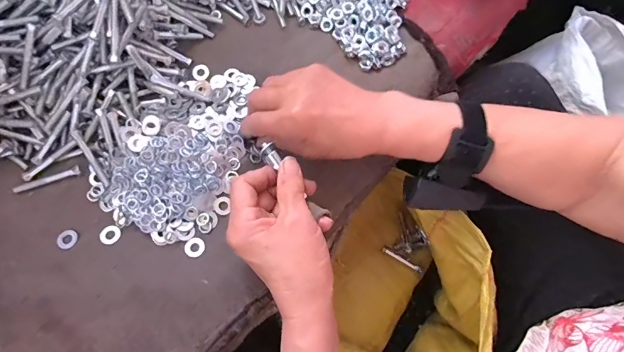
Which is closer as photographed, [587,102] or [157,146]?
[157,146]

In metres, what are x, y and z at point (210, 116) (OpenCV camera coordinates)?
(-0.099, -0.058, 0.362)

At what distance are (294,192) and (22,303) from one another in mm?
242

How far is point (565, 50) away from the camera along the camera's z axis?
46.8cm

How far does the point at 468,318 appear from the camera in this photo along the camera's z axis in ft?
1.35

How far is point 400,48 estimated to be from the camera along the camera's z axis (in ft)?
1.28

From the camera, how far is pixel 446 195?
13.32 inches

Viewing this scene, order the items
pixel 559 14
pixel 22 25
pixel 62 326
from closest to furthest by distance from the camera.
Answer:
1. pixel 62 326
2. pixel 22 25
3. pixel 559 14

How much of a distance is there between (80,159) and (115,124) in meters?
0.05

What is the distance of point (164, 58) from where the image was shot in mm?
373

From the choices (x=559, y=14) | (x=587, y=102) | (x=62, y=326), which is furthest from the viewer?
(x=559, y=14)

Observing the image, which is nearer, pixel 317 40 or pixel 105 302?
pixel 105 302

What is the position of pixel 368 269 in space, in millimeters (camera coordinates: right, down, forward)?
(72, 120, 470)

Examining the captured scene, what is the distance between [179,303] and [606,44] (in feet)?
2.17

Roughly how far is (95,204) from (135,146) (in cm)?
6.5

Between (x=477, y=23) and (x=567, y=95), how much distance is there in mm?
158

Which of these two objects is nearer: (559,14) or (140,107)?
(140,107)

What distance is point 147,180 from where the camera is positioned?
326mm

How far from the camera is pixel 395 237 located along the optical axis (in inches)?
18.96

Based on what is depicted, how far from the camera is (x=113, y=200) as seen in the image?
0.33 m

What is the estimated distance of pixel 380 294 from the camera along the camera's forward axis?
1.516 ft

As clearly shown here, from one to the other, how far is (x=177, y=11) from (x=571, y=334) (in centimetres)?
46.5

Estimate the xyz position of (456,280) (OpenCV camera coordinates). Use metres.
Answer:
(0.160, 0.116, 0.408)
